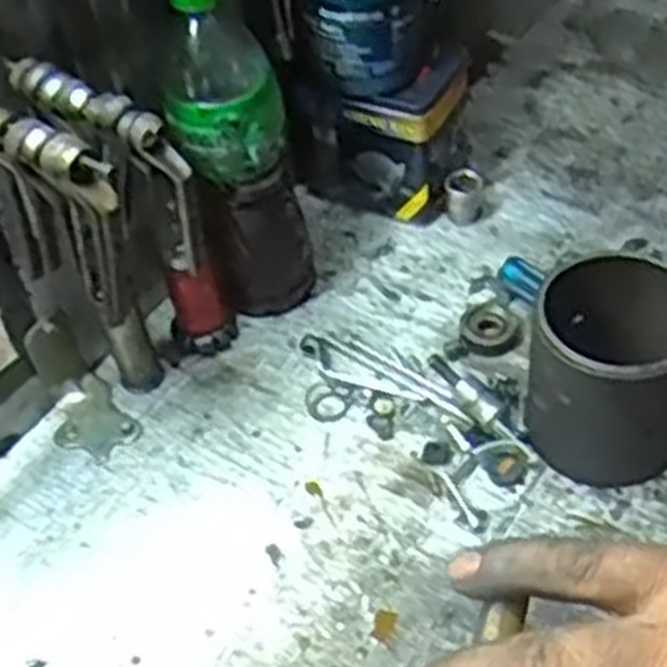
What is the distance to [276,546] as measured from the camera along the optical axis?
28.00 inches

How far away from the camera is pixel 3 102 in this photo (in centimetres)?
63.8

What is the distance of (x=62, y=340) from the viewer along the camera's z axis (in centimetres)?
78.4

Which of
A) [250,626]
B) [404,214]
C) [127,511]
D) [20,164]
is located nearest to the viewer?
[20,164]

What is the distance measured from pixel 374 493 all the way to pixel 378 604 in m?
0.09

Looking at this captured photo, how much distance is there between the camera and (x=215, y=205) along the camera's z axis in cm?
78.4

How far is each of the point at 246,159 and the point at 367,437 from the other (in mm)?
214

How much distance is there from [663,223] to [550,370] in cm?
29.7

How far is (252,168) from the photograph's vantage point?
2.467 ft

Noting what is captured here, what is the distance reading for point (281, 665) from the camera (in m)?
0.65

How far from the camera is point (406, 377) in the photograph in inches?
31.20

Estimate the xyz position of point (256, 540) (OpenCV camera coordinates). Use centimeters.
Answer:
(-5.2, 14.1, 71.5)

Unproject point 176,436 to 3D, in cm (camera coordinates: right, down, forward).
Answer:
(-11.5, 7.6, 78.0)

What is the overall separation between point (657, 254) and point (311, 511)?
0.38 m

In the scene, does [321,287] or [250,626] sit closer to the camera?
[250,626]

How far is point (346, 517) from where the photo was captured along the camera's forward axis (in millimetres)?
721

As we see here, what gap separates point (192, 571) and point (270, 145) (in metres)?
0.29

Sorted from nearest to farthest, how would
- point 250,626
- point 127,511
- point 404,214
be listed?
point 250,626
point 127,511
point 404,214

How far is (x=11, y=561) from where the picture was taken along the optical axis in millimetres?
722

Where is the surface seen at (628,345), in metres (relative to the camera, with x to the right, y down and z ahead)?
(0.205, 0.008, 0.720)

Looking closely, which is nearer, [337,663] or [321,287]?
[337,663]

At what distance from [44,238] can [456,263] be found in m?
0.35

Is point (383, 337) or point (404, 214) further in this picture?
point (404, 214)
